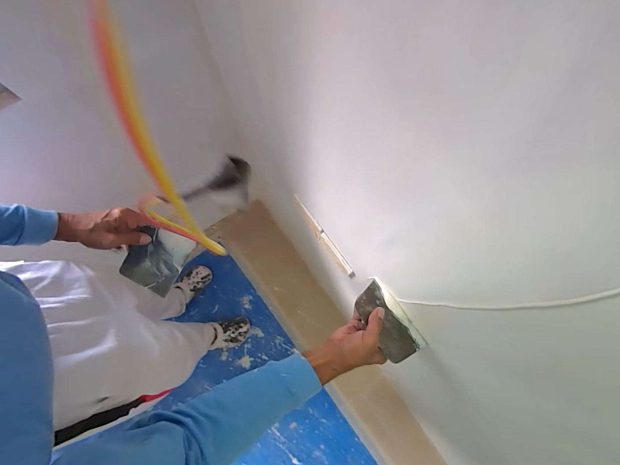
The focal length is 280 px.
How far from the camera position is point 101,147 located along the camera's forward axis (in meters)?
0.57

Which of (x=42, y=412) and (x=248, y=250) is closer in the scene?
(x=42, y=412)

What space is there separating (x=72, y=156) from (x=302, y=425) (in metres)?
1.23

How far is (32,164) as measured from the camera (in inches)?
21.35

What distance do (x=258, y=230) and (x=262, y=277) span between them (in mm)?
233

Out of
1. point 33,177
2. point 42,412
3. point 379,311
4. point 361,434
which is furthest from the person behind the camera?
point 361,434

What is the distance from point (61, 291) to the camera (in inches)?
20.92

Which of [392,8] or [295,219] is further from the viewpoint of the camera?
[295,219]

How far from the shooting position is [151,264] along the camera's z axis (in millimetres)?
540

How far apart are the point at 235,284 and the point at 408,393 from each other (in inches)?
35.53

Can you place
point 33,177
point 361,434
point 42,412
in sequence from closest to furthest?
point 42,412, point 33,177, point 361,434

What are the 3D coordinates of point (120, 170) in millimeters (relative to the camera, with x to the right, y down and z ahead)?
(-412, -134, 602)

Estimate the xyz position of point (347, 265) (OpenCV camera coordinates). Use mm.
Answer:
(89, 79, 661)

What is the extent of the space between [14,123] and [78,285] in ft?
1.05

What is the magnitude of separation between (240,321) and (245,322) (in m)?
0.03

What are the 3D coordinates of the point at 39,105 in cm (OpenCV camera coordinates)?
(-49.1, -23.1, 50.3)

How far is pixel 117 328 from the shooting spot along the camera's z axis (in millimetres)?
592

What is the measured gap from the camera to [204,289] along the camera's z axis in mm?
1318

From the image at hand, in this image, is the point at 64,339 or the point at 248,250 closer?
the point at 64,339

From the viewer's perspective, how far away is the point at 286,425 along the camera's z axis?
116.7cm

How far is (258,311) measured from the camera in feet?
4.23

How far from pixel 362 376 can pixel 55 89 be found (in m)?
1.34

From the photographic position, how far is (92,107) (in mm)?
521
